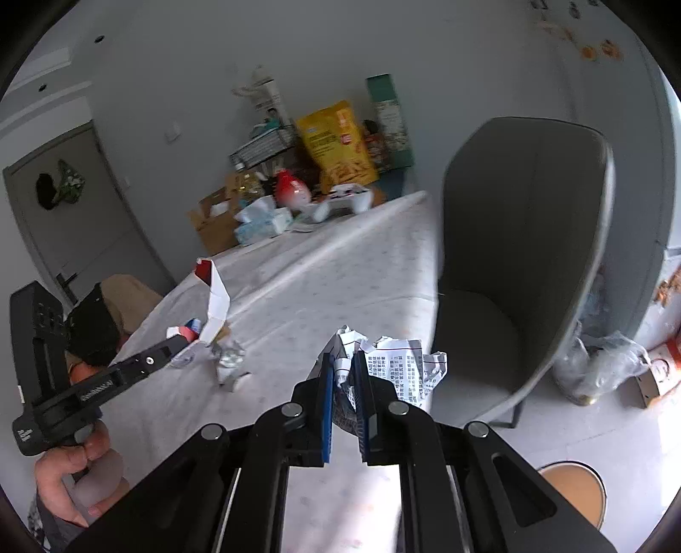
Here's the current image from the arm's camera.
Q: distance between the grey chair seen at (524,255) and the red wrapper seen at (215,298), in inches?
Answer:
about 21.9 inches
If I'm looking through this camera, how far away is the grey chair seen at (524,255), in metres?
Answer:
about 0.449 metres
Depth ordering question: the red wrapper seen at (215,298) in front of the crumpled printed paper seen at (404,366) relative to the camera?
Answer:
no
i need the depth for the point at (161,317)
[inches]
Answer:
about 21.4 inches
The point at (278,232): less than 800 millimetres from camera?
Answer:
yes
